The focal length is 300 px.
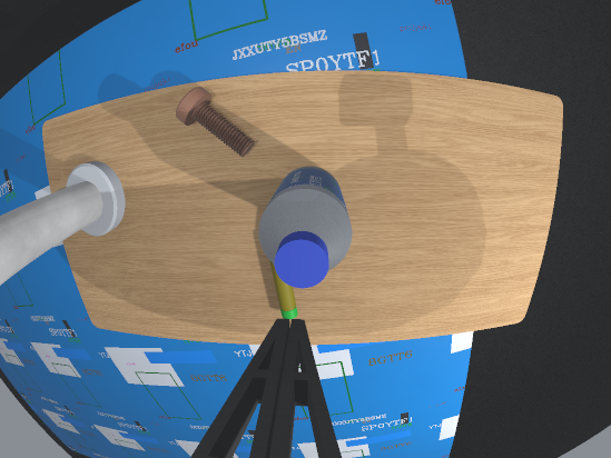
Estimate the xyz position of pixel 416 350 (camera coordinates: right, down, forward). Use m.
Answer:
(0.151, 0.168, 0.372)

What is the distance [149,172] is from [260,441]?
315 mm

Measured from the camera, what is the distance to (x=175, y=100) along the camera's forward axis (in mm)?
273

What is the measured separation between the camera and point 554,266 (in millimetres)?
1255

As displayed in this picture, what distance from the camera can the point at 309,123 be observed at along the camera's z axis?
0.278 metres

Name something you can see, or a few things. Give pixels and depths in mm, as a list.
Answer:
- bottle (305, 222): 179 mm
- bolt (212, 120): 254 mm

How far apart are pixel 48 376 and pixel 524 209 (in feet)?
3.187

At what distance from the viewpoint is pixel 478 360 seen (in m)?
1.488

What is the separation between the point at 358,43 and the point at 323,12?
48 mm

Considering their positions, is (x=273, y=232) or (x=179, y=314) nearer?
(x=273, y=232)

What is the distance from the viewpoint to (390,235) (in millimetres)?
314

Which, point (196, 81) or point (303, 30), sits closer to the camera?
point (303, 30)

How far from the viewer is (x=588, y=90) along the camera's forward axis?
917 millimetres

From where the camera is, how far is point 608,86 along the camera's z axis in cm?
88.4

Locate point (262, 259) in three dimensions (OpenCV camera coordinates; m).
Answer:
(-0.048, 0.034, 0.330)

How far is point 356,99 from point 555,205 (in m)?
1.484

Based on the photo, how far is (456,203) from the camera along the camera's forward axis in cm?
29.8

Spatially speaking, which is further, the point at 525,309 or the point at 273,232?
the point at 525,309
